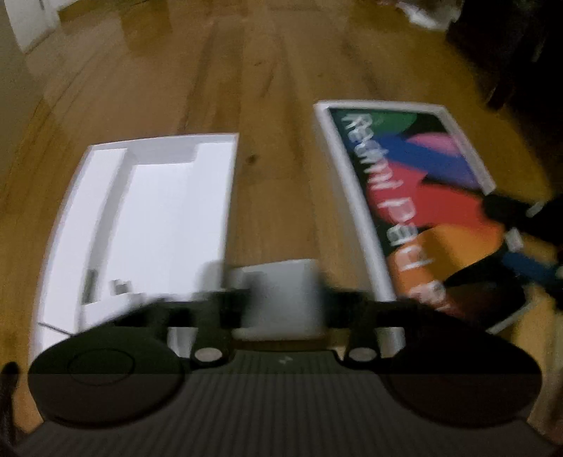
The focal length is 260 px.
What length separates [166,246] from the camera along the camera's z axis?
0.698 ft

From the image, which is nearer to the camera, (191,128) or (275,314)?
(275,314)

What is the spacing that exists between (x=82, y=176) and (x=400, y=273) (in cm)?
30.3

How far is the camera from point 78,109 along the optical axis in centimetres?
31.6

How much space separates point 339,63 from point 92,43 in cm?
70.7

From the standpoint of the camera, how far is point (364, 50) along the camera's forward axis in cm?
42.6

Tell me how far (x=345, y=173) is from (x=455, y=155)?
0.463ft

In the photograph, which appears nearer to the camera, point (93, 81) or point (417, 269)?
point (417, 269)

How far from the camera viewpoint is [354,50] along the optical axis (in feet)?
1.381

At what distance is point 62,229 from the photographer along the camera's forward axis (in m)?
0.180

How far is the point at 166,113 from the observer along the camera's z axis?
30.1 cm

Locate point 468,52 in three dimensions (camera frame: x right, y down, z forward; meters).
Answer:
(0.529, -0.478, 0.499)

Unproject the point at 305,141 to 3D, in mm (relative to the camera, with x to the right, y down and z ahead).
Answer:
(24, -86, 284)

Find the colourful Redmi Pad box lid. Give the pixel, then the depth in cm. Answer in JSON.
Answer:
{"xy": [415, 197], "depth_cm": 20.5}

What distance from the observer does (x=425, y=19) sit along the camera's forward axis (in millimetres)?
642

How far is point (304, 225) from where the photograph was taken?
0.767 ft

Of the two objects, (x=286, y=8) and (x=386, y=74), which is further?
(x=286, y=8)

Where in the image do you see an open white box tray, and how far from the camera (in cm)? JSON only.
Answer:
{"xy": [141, 218], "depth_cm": 22.4}

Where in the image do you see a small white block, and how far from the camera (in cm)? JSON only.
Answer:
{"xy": [282, 302], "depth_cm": 13.2}

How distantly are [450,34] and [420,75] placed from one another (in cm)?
42.1
